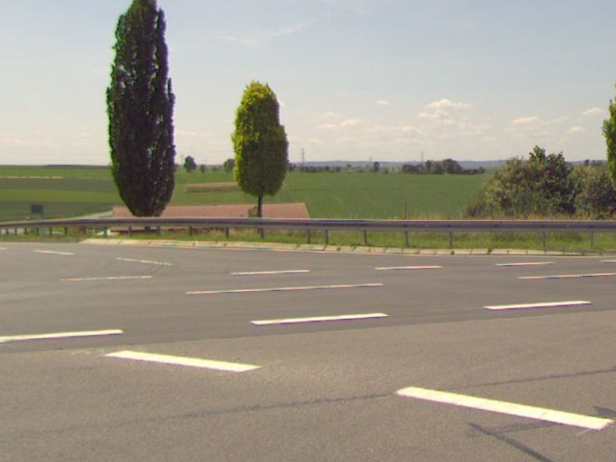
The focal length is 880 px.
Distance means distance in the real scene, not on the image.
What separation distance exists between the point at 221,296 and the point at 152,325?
2.65 meters

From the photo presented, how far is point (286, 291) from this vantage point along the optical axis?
12717 millimetres

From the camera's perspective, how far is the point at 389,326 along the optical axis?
30.7 ft

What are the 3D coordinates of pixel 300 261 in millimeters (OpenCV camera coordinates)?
(-110, 629, 19212)

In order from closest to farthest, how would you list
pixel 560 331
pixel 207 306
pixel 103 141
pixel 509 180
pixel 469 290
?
pixel 560 331, pixel 207 306, pixel 469 290, pixel 509 180, pixel 103 141

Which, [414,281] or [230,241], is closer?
[414,281]

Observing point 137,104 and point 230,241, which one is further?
point 137,104

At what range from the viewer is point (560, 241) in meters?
23.8

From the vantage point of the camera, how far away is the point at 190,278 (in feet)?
50.5

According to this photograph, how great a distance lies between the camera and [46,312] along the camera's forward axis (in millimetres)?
11038

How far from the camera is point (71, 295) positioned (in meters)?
12.5

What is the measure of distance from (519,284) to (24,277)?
316 inches

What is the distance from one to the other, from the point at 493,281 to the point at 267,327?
5.63 metres

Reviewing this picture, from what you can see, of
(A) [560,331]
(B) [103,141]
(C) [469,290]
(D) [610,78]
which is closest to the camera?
(A) [560,331]

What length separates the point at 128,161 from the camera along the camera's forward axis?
42352mm

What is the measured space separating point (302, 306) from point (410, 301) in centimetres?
143

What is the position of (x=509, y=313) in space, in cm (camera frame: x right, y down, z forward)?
(230, 92, 988)

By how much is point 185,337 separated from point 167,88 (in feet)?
117

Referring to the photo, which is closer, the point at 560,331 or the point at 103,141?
the point at 560,331

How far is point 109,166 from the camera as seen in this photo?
4304cm

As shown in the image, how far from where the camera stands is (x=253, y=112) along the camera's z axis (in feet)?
113

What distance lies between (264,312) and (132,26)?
33785 millimetres

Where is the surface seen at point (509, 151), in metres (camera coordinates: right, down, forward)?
(9.45, -3.53, 40.35)
